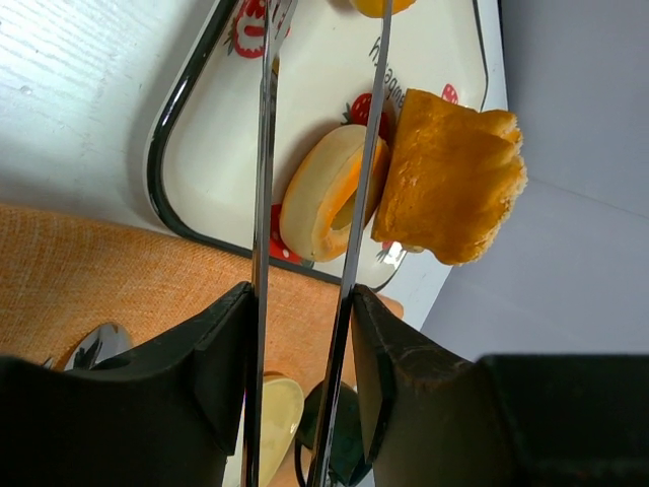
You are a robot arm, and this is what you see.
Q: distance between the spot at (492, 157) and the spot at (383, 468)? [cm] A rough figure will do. 22 cm
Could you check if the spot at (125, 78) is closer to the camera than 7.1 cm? no
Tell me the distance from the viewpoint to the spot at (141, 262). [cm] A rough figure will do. 19 cm
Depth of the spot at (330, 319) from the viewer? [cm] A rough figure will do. 37 cm
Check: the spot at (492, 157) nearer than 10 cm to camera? no
